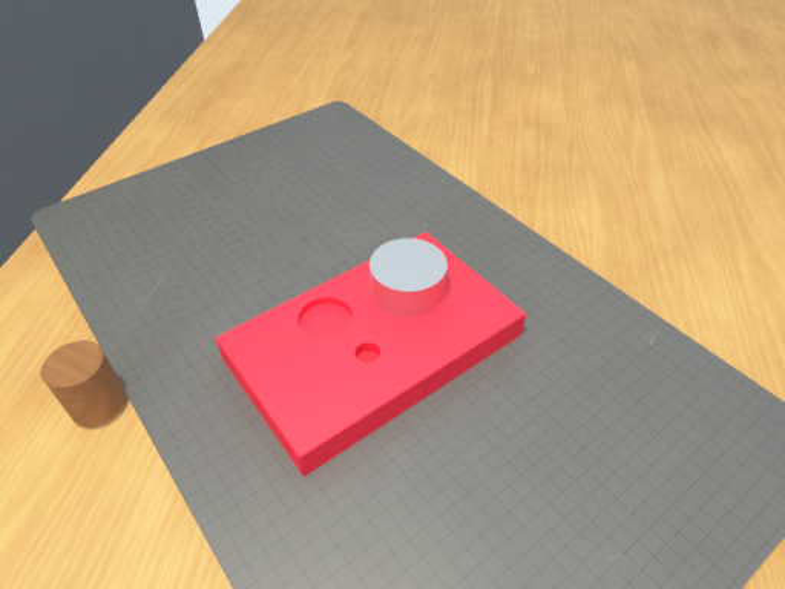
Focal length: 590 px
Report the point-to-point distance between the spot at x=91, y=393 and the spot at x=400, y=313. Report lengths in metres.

About 0.154m.

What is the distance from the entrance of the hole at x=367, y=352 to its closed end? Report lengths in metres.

About 0.007m.

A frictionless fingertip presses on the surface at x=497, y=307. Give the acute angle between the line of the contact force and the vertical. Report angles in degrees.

About 0 deg.

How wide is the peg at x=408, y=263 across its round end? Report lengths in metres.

About 0.041m.

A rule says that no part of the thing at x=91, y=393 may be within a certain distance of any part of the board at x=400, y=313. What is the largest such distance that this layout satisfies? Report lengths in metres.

About 0.050m.

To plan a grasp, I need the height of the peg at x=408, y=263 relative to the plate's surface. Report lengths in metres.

About 0.020m.

